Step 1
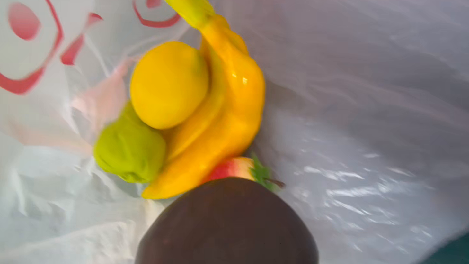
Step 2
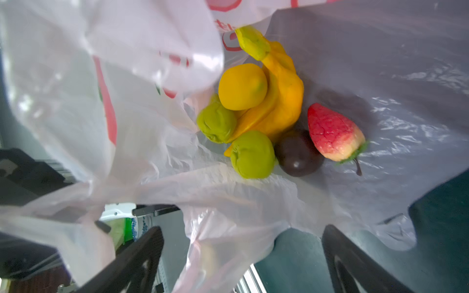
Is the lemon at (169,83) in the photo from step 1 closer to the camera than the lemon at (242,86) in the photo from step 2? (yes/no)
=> Yes.
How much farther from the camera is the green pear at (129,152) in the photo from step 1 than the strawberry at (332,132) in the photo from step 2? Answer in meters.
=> 0.028
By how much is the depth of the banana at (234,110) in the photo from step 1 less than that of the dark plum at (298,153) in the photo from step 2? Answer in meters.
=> 0.030
